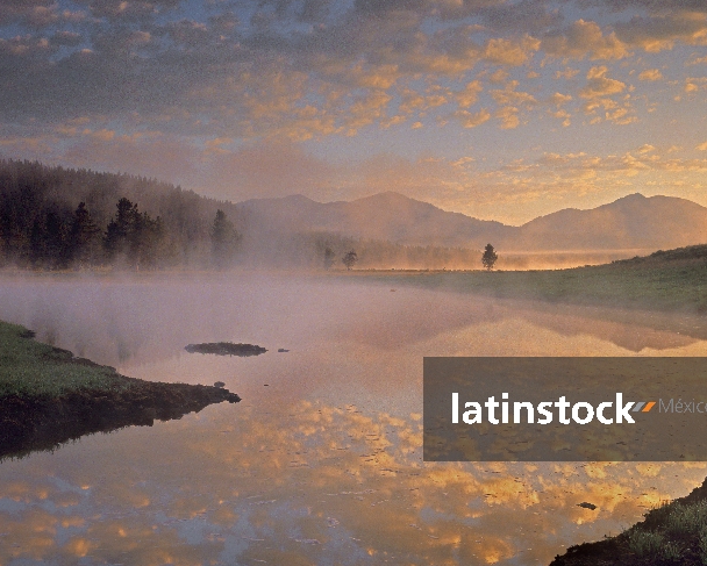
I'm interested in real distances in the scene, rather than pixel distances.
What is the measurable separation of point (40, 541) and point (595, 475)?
38.7 ft

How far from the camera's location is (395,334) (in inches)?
1811

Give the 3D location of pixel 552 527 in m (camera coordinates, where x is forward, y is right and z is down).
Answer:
(12.77, 3.81, 4.67)

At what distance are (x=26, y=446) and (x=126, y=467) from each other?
4081 millimetres

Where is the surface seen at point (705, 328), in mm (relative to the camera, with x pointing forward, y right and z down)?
(47070, 24923, 3229)

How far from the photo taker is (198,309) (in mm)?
69050

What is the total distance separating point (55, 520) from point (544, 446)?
11944mm

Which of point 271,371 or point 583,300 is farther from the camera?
point 583,300

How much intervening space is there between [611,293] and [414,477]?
64963 millimetres

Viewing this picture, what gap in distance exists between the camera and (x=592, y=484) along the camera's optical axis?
49.6ft

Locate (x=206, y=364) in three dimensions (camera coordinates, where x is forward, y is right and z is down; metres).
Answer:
(33.73, -7.24, 4.03)

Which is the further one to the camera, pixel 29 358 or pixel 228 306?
pixel 228 306

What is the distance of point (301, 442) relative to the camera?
1898 centimetres

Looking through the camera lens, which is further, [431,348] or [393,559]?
[431,348]

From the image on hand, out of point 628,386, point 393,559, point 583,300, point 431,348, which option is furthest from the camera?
point 583,300

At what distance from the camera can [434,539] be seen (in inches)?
481

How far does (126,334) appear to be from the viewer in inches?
1826

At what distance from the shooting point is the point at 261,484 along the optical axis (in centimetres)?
1541

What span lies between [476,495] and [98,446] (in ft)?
35.5

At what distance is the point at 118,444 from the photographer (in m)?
19.3

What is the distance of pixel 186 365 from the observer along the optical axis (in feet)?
109

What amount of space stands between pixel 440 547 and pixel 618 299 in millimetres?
64061

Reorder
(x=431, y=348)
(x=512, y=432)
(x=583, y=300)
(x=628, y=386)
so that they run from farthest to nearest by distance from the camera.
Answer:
(x=583, y=300) → (x=431, y=348) → (x=628, y=386) → (x=512, y=432)
